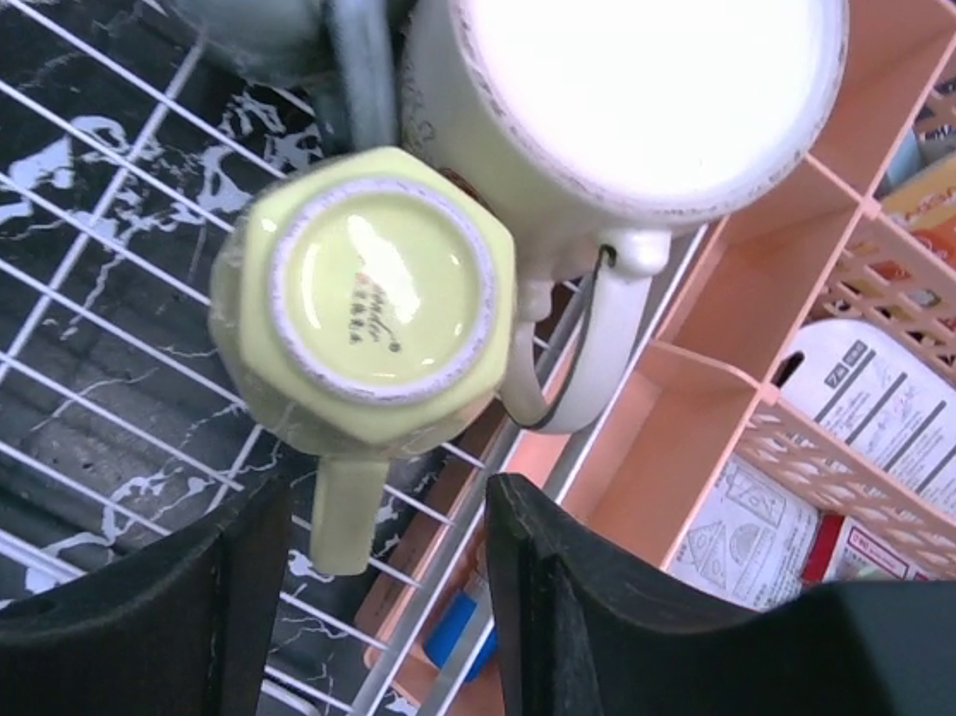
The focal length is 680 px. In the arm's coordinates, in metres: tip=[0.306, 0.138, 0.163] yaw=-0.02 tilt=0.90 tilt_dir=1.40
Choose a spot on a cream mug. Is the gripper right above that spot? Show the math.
Cream mug: pixel (613, 119)
Going straight down, the gripper lands at: (377, 476)
Gap right in the image: about 0.047 m
Gap up in the image: about 0.080 m
Image right, in the arm's axes = (cos(yaw), sin(yaw)) = (cos(-0.02), sin(-0.02)) = (1.000, -0.020)
Image up, in the arm's axes = (-sin(yaw), cos(yaw)) = (0.020, 1.000)
Move = gap right * image right + gap up * image up = 0.047 * (1.000, -0.020) + 0.080 * (0.020, 1.000) = (0.049, 0.079) m
Goal = tip + move = (0.306, 0.138) + (0.049, 0.079) = (0.355, 0.217) m
Length of the move = sqrt(0.049^2 + 0.079^2) = 0.093 m
Lined up (within 0.02 m)? 0.093 >= 0.02, so no
